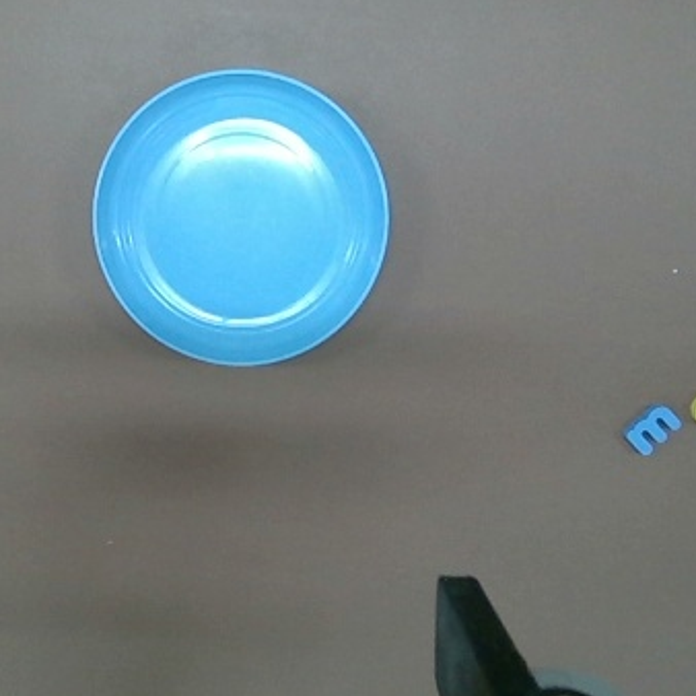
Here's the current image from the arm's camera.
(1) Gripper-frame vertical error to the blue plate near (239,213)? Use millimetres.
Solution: Move 83 mm up.
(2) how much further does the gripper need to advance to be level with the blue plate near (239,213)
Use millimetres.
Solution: That'd be 393 mm.
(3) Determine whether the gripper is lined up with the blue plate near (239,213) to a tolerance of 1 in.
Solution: no
